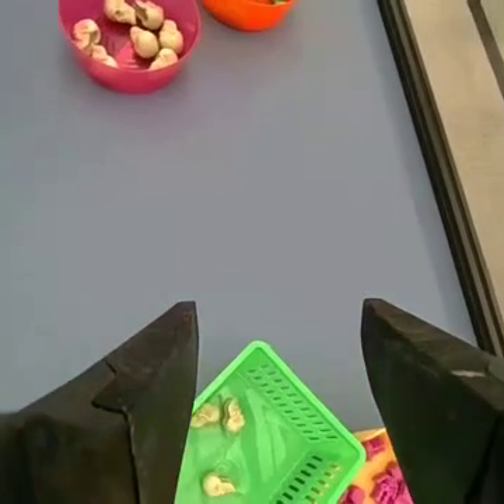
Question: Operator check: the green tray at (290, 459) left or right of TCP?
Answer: right

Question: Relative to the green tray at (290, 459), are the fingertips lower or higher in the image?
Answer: higher

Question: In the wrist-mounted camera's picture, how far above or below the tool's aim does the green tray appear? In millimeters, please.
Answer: down 216

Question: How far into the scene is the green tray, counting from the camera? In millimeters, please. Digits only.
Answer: 350

